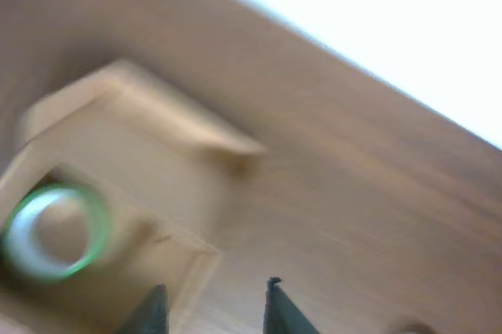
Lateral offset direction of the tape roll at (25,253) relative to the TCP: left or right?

Left, as far as I can tell.

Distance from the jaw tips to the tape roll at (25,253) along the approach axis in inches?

8.9 inches ahead.

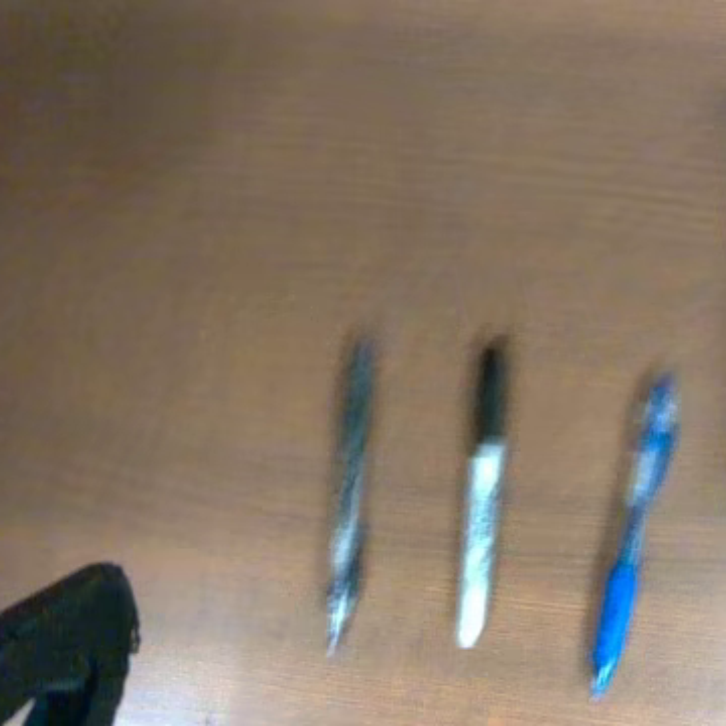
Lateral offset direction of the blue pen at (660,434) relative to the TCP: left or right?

Right, as far as I can tell.

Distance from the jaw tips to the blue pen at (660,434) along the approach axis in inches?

7.3 inches ahead.

